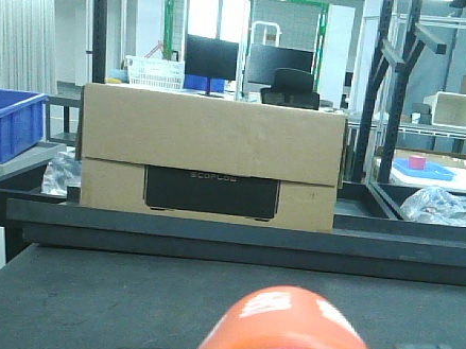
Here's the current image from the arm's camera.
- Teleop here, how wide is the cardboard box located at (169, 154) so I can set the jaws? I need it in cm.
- About 21.0 cm.
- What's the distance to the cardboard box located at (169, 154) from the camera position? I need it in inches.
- About 35.9 in.
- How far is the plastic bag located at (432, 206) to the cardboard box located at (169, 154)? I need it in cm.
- About 98.3 cm.
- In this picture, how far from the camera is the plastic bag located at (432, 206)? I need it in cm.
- About 162.6 cm.
